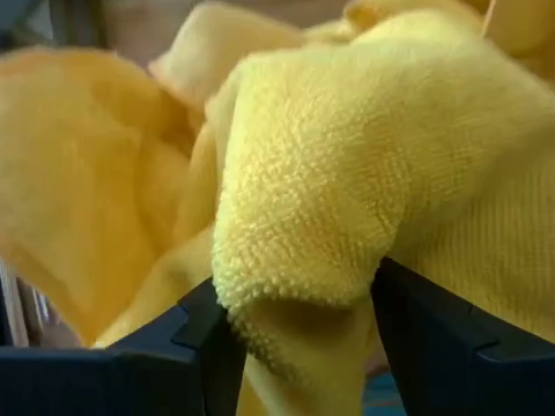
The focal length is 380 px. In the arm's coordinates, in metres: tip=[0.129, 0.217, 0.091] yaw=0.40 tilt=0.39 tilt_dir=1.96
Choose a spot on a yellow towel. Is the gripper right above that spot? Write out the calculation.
Yellow towel: at (375, 198)
Where the gripper would land: (318, 276)
Error right in the image ~ 0.011 m
Error up in the image ~ 0.021 m
Image right, in the arm's axes = (cos(yaw), sin(yaw)) = (cos(0.40), sin(0.40)) = (0.921, 0.389)
Image up, in the arm's axes = (-sin(yaw), cos(yaw)) = (-0.389, 0.921)
Move = error right * image right + error up * image up = 0.011 * (0.921, 0.389) + 0.021 * (-0.389, 0.921) = (0.002, 0.024) m
Target = tip + move = (0.129, 0.217) + (0.002, 0.024) = (0.131, 0.241) m
Length of the move = sqrt(0.002**2 + 0.024**2) = 0.024 m
Lined up (within 0.02 m)? 0.024 >= 0.02, so no
